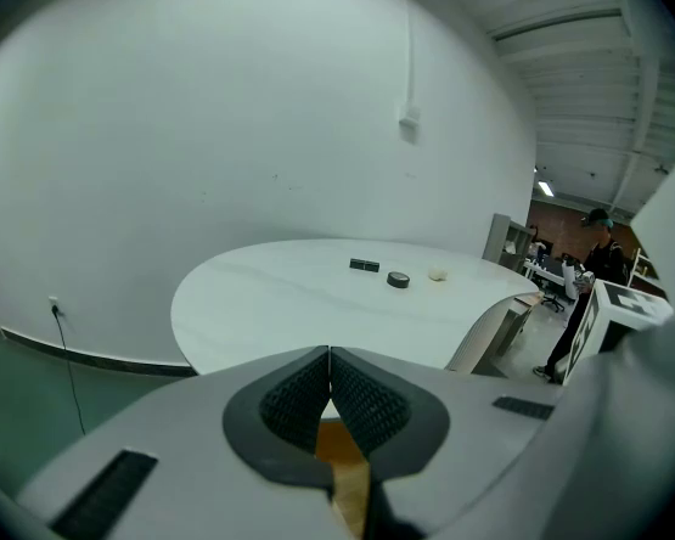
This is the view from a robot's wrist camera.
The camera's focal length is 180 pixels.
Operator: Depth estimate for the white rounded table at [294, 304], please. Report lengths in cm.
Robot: 29.0
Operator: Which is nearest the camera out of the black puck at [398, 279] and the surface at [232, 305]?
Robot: surface at [232, 305]
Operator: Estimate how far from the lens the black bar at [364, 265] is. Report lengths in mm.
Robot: 466
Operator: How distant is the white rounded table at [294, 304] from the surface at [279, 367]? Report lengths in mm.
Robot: 214
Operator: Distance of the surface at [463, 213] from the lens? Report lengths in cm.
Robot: 100.3
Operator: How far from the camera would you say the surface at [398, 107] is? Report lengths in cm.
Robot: 62.0
